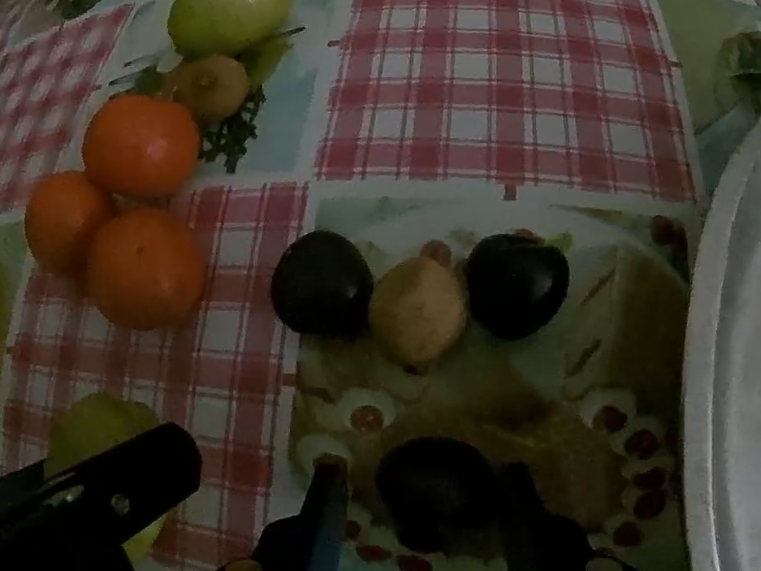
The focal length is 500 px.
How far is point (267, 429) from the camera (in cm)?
13.5
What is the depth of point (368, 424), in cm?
13.3
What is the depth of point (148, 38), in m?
0.174
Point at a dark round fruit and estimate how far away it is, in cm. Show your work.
Position in the image: (520, 278)
Edges: (517, 234), (517, 339)
Apparent size = 339 - 234 = 105 px
True size ~ 2.6 cm
Depth = focal length * true size / apparent size = 500 * 2.6 / 105 = 12.4 cm
